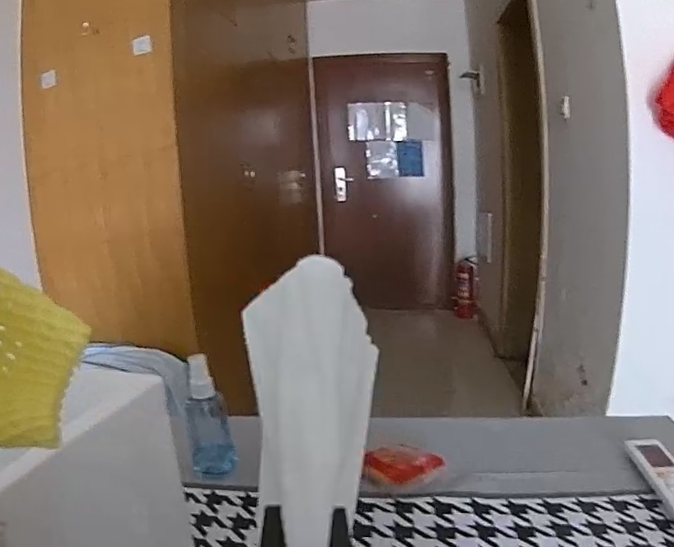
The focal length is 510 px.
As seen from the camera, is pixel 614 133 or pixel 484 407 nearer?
pixel 614 133

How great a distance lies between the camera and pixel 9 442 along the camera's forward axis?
0.493 ft

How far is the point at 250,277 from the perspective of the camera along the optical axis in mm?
2150

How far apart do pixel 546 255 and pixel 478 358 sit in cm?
103.1

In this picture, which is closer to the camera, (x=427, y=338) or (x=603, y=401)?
(x=603, y=401)

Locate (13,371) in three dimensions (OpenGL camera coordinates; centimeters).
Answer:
(-12.0, -3.1, -15.8)

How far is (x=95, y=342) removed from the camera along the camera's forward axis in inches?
62.09

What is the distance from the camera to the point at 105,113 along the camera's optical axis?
1.423 m

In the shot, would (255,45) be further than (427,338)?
No

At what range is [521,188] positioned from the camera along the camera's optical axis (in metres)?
2.633

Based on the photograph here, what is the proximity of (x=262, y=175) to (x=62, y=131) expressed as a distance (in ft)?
3.467

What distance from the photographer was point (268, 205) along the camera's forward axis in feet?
8.017

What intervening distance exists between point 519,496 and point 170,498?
316 millimetres

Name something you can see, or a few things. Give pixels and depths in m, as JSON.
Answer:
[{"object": "white foam sheet", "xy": [315, 391], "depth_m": 0.124}, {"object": "red packet", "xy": [402, 467], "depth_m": 0.443}, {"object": "houndstooth cloth", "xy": [509, 539], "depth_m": 0.360}, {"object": "foam box", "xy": [56, 515], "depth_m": 0.219}, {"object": "blue spray bottle", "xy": [208, 424], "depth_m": 0.471}]

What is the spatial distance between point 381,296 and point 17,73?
10.135 ft

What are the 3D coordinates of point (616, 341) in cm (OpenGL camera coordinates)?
(79.7, -15.2, -127.4)

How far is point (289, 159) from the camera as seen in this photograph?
298.9cm

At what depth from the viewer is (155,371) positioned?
1.409 metres
